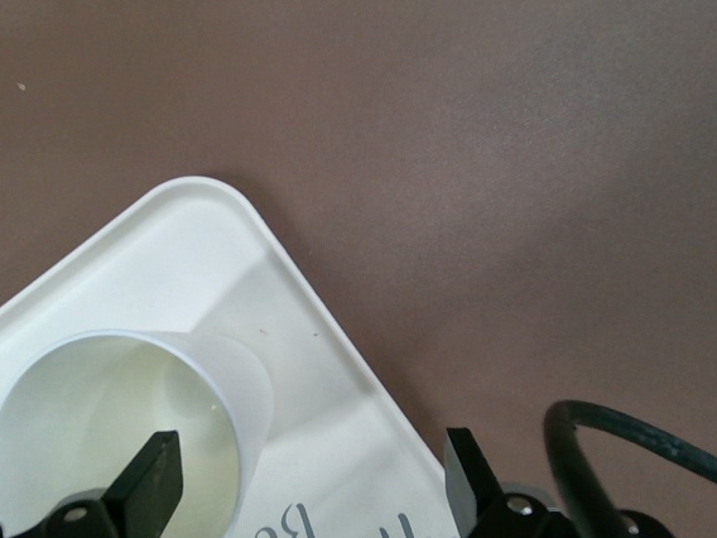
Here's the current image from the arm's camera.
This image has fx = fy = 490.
1. The point at (83, 47) and the cup at (128, 436): distance? Use inches.
roughly 7.1 in
2. How far is the cup at (128, 436) from me, looking through this camera? Use inches.
roughly 7.6 in
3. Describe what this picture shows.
A white cup is on a white tray with rounded corners and some dark lettering, resting on a plain brown surface, with black gripper fingers and a dark cable at the bottom.
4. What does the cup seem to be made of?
The cup seems to be made of white plastic.
5. Relative to the camera, is the point at (119, 57) nearer than the point at (490, 489)?
no
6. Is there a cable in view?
Yes, a dark cable curves in at the lower right.
